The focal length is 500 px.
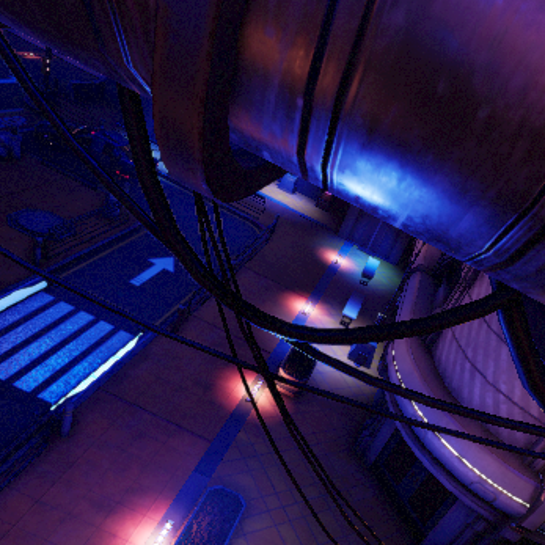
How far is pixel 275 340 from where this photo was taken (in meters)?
19.5

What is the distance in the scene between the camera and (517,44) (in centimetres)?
118

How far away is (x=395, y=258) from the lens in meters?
29.8

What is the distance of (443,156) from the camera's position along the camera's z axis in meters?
1.42

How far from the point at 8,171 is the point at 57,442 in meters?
14.3

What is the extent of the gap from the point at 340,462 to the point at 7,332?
10.4 metres

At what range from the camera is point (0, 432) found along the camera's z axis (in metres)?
13.0

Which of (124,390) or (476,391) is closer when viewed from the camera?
(476,391)

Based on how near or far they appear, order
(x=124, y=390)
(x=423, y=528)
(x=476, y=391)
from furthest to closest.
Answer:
(x=124, y=390) > (x=423, y=528) > (x=476, y=391)

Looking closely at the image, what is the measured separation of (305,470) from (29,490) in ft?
22.5

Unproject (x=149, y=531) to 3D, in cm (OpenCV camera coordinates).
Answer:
(-274, 600, 1155)

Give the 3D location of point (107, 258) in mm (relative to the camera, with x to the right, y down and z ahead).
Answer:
(-6018, -343, 20889)

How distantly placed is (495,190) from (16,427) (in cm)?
1427

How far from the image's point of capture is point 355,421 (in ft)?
55.2

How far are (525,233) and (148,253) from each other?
21.4 metres

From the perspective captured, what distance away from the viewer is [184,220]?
2577 cm

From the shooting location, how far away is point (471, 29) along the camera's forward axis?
3.97 feet

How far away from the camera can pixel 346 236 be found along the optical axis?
99.6ft

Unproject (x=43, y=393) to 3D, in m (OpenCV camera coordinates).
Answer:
(-5.93, 3.35, 14.43)

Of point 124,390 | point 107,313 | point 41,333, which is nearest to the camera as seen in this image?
point 124,390

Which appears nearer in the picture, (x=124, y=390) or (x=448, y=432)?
(x=448, y=432)

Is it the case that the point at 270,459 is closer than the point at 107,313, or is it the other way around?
the point at 270,459

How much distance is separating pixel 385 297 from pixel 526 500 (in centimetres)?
1649
